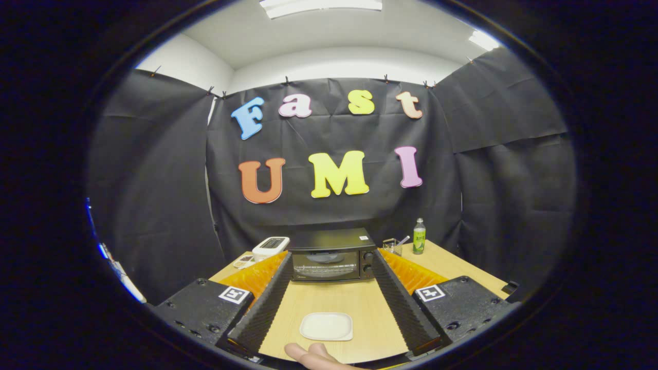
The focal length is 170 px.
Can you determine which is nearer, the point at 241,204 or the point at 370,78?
the point at 241,204

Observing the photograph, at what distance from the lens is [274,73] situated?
1100 millimetres

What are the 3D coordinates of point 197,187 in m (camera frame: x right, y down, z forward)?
(-0.872, -0.029, 0.819)

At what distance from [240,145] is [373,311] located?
50.17 inches

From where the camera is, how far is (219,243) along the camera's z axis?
93.0 centimetres

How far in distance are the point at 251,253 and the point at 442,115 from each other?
5.998ft

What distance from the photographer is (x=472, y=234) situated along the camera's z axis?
2.751ft

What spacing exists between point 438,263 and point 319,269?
1.675ft

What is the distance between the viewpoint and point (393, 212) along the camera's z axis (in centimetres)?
98.1

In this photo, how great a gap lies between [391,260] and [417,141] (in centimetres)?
115.2

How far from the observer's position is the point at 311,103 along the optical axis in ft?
3.50

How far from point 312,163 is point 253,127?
554mm

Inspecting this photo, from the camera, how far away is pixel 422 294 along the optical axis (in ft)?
0.20

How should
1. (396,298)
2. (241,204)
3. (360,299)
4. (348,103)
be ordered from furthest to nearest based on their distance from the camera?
(348,103)
(241,204)
(360,299)
(396,298)

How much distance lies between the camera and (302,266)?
55.2cm

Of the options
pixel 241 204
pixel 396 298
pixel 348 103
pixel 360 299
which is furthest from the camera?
pixel 348 103

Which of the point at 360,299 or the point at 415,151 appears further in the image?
the point at 415,151

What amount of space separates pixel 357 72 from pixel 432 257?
64.93 inches

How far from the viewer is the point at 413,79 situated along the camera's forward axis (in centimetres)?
110.1

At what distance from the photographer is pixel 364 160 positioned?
1045 mm

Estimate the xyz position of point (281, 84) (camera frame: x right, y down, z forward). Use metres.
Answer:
(-0.424, -1.023, 1.069)

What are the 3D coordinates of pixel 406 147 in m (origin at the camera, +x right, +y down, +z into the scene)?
(0.489, -0.342, 1.016)

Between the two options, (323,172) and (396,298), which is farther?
(323,172)
